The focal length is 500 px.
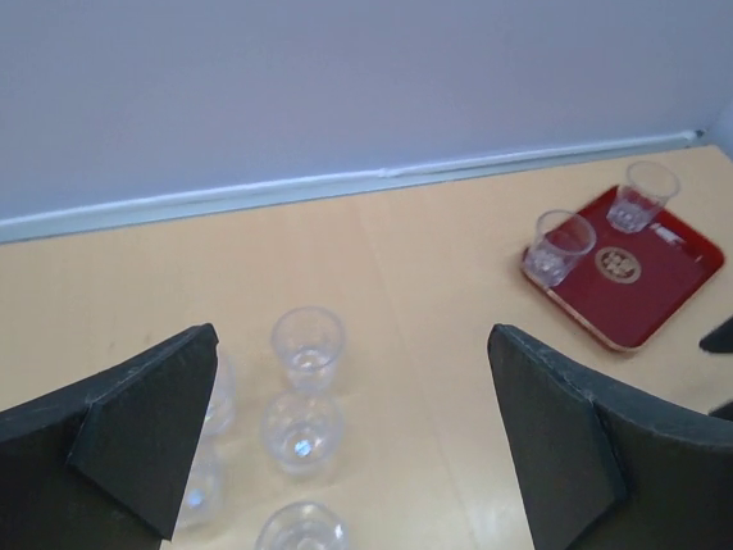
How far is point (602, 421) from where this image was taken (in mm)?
80

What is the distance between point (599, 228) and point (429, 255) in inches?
9.19

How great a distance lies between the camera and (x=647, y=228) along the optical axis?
650mm

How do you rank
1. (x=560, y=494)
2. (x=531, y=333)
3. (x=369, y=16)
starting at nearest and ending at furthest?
(x=560, y=494) < (x=369, y=16) < (x=531, y=333)

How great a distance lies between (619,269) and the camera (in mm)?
603

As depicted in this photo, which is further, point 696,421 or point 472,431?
point 472,431

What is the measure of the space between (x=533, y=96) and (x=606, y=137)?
18.2 cm

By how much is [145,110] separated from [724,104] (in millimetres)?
828

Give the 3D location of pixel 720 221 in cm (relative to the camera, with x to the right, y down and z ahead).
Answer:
(48.5, -7.4, 67.4)

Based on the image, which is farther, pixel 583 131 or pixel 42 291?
pixel 583 131

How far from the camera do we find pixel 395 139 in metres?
0.642

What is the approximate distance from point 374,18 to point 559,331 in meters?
0.382

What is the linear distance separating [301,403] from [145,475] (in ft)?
1.237

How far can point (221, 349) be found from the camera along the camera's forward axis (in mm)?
497

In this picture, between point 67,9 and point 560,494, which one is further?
point 67,9

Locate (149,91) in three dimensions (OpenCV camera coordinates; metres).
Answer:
(-0.218, -0.184, 0.504)

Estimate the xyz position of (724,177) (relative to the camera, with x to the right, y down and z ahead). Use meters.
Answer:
(0.532, -0.145, 0.732)

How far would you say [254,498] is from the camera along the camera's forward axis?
1.377ft

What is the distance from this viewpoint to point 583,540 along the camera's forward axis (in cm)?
8.7

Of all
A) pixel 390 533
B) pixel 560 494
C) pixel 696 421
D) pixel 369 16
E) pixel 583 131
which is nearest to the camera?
pixel 696 421

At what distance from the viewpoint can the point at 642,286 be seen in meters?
0.589

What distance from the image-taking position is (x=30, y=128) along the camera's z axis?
1.643ft

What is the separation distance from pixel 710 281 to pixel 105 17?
71.2cm
